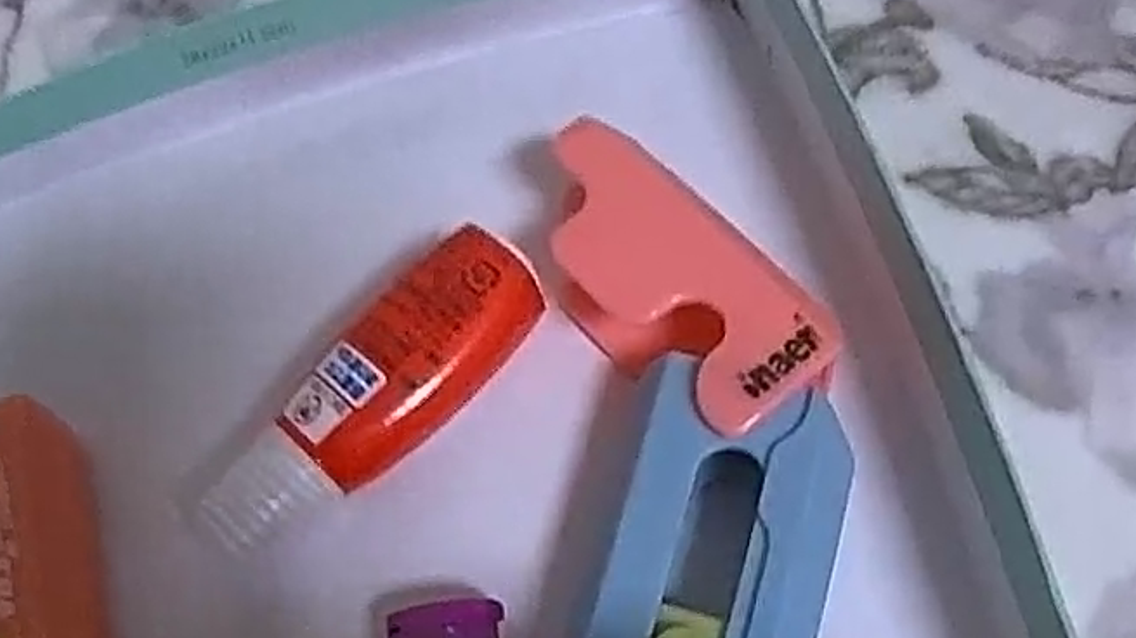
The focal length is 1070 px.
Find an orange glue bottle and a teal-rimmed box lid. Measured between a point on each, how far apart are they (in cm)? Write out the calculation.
Orange glue bottle: at (398, 358), depth ≈ 18.3 cm
Teal-rimmed box lid: at (276, 19), depth ≈ 21.3 cm
Gap across the image ≈ 8.8 cm
Depth gap = 21.3 - 18.3 = 3.0 cm
Distance = √(gap across the image² + depth gap²) = √(8.8² + 3.0²) = 9.3 cm
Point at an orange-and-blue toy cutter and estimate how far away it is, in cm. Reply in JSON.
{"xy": [13, 600], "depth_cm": 17.2}
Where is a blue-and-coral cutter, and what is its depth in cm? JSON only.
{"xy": [717, 507], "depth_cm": 17.5}
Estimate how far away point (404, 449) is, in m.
0.187
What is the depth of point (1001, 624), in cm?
17.1
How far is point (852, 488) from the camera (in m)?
0.190
